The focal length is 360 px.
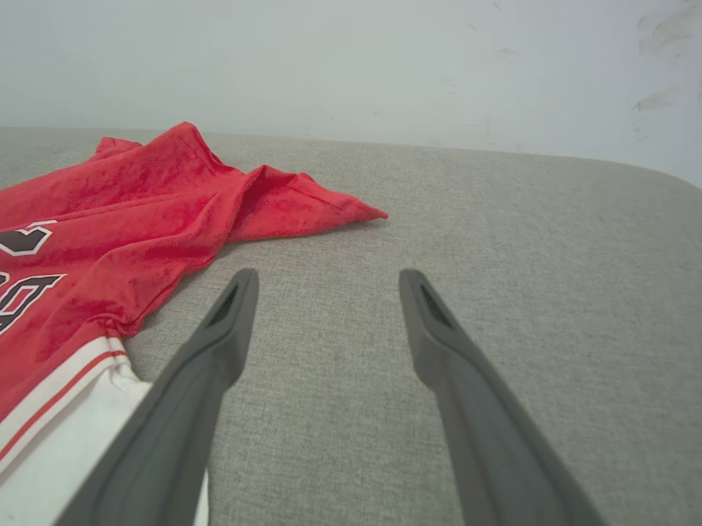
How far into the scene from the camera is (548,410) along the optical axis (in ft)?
0.58

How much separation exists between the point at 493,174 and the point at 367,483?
0.30 m

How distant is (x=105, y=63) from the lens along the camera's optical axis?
1.748 ft

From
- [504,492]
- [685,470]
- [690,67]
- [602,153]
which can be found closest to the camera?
[504,492]

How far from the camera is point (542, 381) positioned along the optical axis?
18.7cm

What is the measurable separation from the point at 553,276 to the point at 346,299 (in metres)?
0.14

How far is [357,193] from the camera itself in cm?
30.4

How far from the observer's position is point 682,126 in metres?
0.51

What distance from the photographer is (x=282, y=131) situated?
57.9 centimetres

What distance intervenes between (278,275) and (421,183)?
0.17 meters

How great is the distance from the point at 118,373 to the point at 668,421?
26.7cm

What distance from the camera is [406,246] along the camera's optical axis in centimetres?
25.4

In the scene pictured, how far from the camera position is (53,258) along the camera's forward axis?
21.3 centimetres

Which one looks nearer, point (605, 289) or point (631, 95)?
point (605, 289)

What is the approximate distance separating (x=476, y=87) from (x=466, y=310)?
415 mm

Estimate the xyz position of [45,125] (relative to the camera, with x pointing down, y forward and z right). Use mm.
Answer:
(-262, 618, -578)

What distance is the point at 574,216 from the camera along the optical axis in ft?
0.98

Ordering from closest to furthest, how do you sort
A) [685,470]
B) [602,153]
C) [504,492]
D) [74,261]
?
[504,492] → [685,470] → [74,261] → [602,153]

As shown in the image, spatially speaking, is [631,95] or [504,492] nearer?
[504,492]

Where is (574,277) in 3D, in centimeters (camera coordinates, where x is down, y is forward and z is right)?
(1.0, 24.4, 14.7)

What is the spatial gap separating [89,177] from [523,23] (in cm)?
52.0

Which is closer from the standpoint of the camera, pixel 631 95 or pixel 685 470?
pixel 685 470

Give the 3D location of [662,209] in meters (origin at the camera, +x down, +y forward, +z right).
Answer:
(-0.047, 0.323, 0.274)
